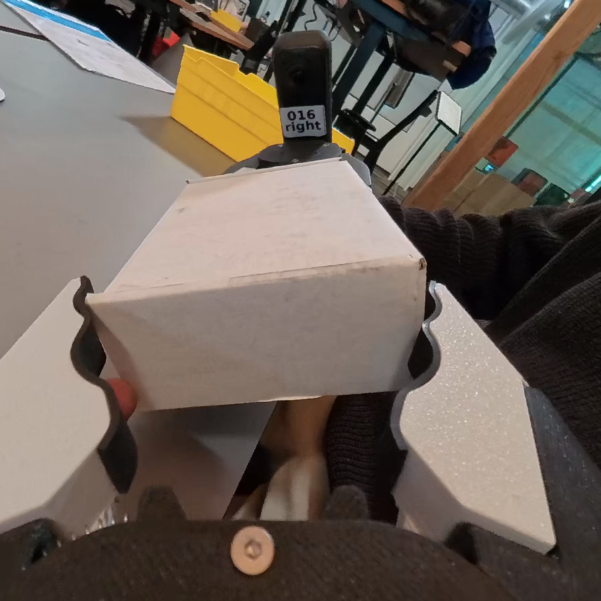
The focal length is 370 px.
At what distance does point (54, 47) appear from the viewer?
0.530 metres

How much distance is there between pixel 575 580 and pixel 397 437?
0.029 m

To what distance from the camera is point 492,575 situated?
5.5cm

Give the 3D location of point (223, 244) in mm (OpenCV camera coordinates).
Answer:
(-29, -20, 130)

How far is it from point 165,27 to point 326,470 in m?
4.166

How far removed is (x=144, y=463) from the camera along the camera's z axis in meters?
0.168

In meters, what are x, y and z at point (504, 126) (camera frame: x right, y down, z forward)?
(1.301, -1.141, 2.576)

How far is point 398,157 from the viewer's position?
17.051 feet

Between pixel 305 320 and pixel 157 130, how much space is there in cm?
50.9

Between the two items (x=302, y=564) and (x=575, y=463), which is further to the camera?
(x=575, y=463)

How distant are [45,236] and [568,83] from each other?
21.301 ft

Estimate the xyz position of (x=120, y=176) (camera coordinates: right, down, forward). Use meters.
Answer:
(-0.187, -0.128, 0.354)

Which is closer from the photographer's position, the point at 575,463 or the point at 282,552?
the point at 282,552

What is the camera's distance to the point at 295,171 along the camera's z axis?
0.690ft

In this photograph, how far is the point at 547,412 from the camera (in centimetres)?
8.2

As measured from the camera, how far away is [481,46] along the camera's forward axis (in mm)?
1509

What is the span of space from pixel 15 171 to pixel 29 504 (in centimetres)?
31.6

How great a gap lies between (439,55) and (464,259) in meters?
1.615

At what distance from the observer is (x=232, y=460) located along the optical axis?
19.8cm

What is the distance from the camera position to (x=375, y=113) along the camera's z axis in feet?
12.055
